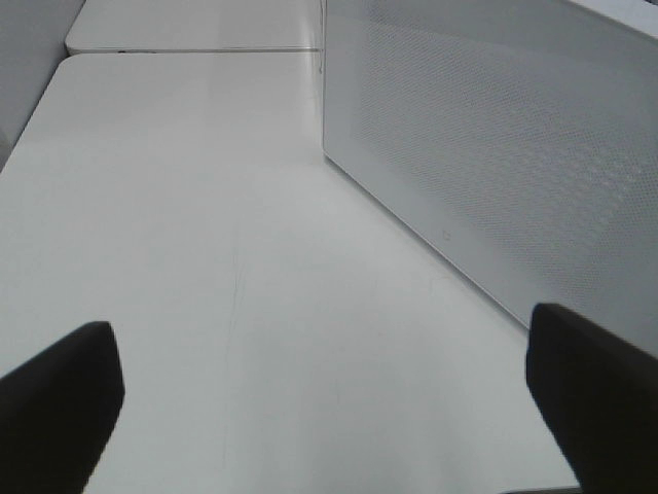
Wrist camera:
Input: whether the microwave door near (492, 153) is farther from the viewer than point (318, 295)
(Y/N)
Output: N.
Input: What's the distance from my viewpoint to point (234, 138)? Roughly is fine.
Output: 58 cm.
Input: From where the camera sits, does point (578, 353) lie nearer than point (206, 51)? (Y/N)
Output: Y.
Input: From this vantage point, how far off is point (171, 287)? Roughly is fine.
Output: 45 cm.
